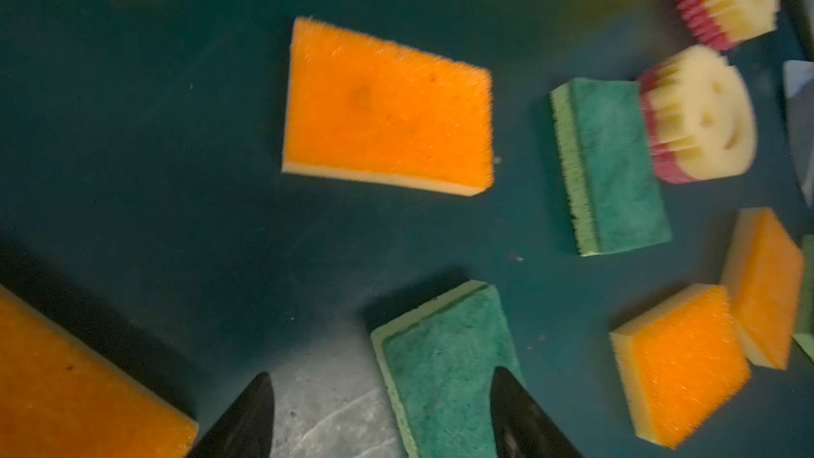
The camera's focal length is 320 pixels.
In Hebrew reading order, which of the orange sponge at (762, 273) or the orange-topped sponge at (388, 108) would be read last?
The orange-topped sponge.
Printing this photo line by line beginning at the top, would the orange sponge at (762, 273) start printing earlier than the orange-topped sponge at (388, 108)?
No.
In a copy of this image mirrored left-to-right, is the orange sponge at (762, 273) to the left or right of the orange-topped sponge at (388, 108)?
Left.
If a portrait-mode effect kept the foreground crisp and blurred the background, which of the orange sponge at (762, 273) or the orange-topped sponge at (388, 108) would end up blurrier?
The orange sponge.
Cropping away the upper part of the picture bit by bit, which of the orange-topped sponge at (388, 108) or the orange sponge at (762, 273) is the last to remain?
The orange sponge.
